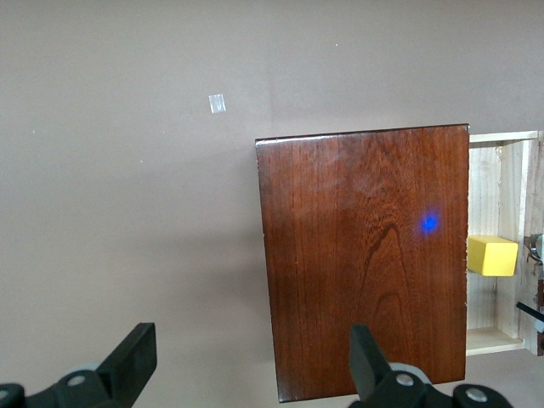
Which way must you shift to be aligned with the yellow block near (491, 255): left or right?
right
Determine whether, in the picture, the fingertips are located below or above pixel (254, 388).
above
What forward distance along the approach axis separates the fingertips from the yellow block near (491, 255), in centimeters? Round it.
29
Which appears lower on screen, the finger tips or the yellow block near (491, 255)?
the finger tips
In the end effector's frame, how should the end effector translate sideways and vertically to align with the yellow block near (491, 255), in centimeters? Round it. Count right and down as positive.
[31, 3]
